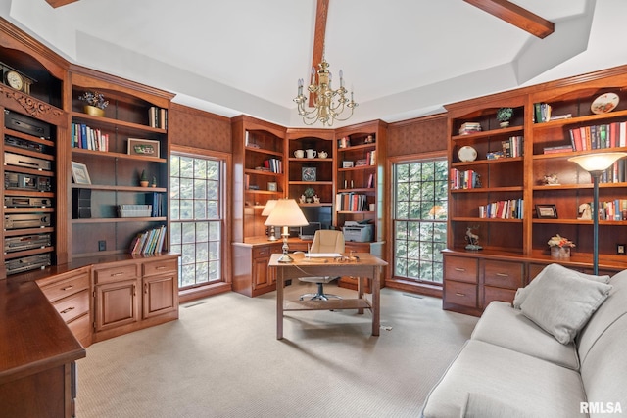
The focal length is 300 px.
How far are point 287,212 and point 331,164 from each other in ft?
8.22

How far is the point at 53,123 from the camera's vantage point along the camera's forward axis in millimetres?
2801

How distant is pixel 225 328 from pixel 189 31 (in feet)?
10.8

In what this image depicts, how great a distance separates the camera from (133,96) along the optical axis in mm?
3496

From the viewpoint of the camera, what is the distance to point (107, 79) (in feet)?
10.6

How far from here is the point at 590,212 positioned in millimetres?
3295

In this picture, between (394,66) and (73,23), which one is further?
(394,66)

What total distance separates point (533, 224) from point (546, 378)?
2.75 m

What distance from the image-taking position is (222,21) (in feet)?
10.8

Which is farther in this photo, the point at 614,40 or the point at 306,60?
the point at 306,60

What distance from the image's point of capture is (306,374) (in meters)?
2.42

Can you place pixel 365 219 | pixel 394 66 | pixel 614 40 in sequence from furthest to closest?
pixel 365 219 > pixel 394 66 > pixel 614 40

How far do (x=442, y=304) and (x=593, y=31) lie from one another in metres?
3.21

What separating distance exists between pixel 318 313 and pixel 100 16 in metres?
3.91

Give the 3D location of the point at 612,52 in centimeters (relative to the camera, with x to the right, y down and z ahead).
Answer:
(274, -143, 277)

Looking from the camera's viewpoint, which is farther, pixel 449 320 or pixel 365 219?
pixel 365 219

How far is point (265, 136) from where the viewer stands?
527cm

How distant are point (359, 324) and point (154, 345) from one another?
83.5 inches

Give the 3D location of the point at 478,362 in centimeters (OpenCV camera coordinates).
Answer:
(90, 84, 165)

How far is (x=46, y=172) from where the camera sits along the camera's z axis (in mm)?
2795

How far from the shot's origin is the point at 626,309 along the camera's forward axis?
1557mm

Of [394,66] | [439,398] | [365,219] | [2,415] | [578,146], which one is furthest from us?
[365,219]

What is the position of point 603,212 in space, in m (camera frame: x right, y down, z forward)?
(3.07, 0.04, 3.20)
